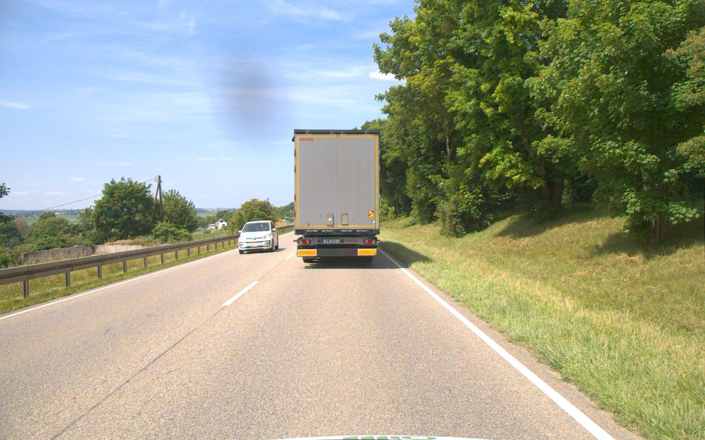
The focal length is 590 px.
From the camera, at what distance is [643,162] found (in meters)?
15.1

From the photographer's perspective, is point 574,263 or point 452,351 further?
point 574,263

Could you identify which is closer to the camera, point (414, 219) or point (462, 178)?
point (462, 178)

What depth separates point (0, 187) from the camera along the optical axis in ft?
85.7

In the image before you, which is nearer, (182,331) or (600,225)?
(182,331)

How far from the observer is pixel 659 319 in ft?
30.8

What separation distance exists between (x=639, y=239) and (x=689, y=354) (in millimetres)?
12293

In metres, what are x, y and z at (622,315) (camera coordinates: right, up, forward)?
(4.40, -1.57, 9.86)

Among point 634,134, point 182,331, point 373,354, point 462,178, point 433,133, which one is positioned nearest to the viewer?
point 373,354

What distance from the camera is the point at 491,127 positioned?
2638 centimetres

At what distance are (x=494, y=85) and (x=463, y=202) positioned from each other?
8.52 m

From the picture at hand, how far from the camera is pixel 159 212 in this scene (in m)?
72.5

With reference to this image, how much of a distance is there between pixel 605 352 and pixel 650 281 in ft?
26.7

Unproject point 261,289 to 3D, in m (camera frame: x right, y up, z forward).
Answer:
(-2.10, -1.50, 12.89)

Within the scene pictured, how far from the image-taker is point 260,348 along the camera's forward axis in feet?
22.8

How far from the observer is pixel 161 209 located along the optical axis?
73.5 metres

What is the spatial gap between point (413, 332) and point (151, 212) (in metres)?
69.4

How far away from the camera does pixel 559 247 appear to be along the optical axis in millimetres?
21409

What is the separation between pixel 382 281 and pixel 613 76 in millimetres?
7612

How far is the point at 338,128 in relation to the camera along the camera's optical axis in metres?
17.0

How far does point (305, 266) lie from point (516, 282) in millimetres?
7243

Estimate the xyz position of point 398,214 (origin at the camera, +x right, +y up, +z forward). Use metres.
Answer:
(5.41, 0.28, 79.00)

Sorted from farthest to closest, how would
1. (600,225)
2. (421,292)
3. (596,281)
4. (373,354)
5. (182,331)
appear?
(600,225) → (596,281) → (421,292) → (182,331) → (373,354)
